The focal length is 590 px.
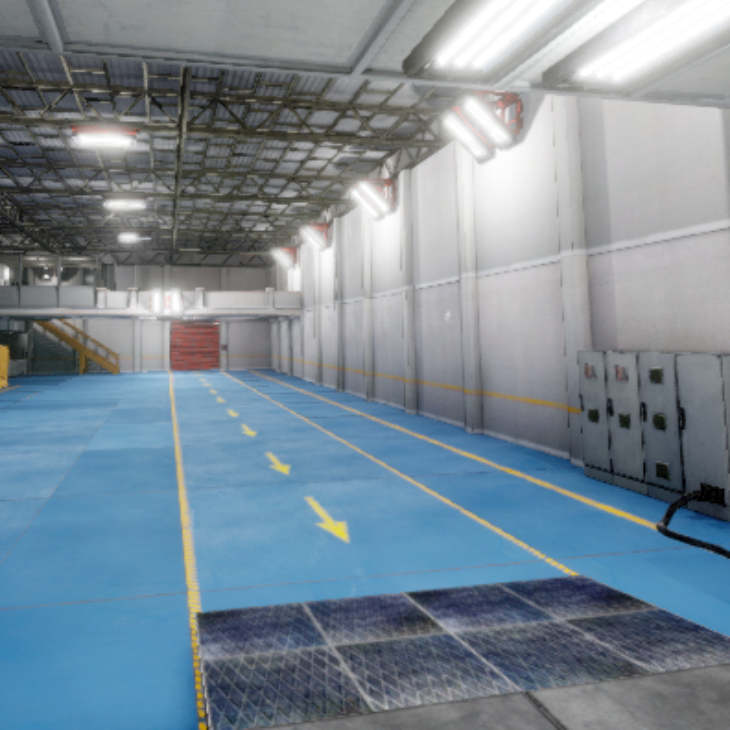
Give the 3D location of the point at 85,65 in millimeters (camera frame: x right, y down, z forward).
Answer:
(-6814, -7310, 12751)

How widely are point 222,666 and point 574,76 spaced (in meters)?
4.79

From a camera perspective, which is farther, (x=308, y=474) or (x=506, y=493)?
(x=308, y=474)

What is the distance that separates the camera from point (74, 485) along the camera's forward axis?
981cm

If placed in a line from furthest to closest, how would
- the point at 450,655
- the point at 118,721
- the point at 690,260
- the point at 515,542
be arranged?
1. the point at 690,260
2. the point at 515,542
3. the point at 450,655
4. the point at 118,721

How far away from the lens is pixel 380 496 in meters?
9.69

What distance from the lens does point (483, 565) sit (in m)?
7.04

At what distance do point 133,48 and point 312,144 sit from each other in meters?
17.4

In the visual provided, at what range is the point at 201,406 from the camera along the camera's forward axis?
2127 cm

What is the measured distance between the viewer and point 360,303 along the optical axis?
24.6m

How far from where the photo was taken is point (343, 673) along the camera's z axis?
14.7ft

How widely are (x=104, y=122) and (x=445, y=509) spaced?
12464mm

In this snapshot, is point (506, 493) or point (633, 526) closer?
point (633, 526)

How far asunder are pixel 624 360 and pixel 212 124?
43.5 feet

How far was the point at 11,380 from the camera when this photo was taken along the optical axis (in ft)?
110

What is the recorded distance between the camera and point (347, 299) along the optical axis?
26.3 metres

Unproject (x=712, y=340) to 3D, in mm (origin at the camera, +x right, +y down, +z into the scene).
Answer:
(5041, -471, 9593)

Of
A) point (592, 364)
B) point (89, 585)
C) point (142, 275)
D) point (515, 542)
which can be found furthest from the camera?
point (142, 275)

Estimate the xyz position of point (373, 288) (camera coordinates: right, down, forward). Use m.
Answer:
(0.21, -3.10, 23.11)

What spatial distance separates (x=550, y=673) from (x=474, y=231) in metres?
12.6

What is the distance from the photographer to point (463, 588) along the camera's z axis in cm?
634

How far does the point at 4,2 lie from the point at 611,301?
10.8 meters

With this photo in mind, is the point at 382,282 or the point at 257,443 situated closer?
the point at 257,443
